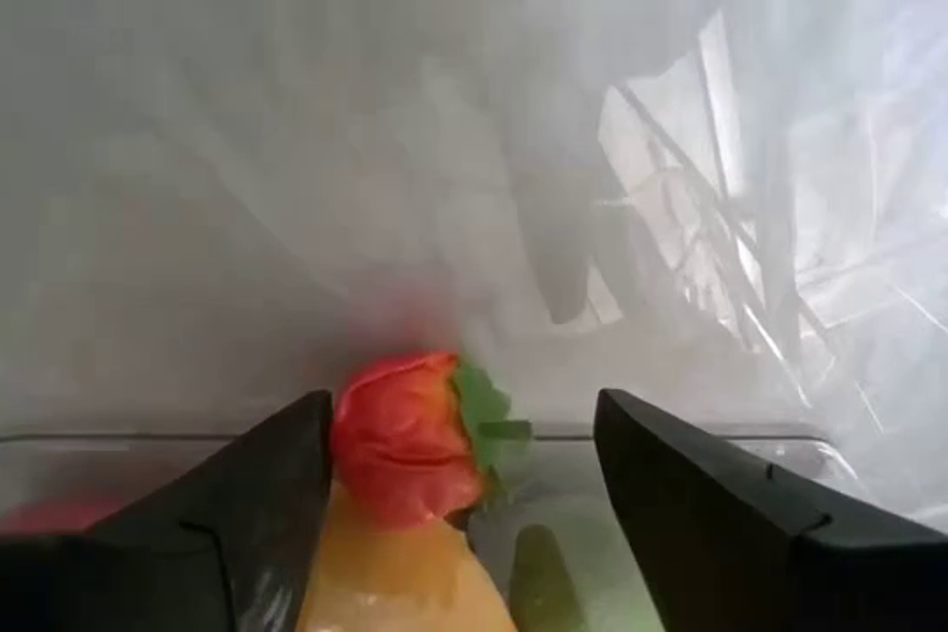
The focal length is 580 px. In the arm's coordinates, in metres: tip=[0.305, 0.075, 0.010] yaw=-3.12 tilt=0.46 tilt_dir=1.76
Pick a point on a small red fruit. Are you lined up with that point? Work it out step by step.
Small red fruit: at (403, 439)
Going straight down, the gripper lands at: (469, 419)
Offset right in the image ~ -0.013 m
Offset up in the image ~ 0.010 m, after correcting for the viewing angle (in raw pixels, the point is below the landing spot)
Image right, in the arm's axes = (cos(yaw), sin(yaw)) = (cos(-3.12), sin(-3.12)) = (-1.000, -0.022)
Image up, in the arm's axes = (-sin(yaw), cos(yaw)) = (0.022, -1.000)
Move = offset right * image right + offset up * image up = -0.013 * (-1.000, -0.022) + 0.010 * (0.022, -1.000) = (0.013, -0.010) m
New position = tip + move = (0.305, 0.075) + (0.013, -0.010) = (0.318, 0.065) m
Distance to move = sqrt(0.013**2 + (-0.010)**2) = 0.016 m
Lined up (within 0.02 m)? 0.016 < 0.02, so yes
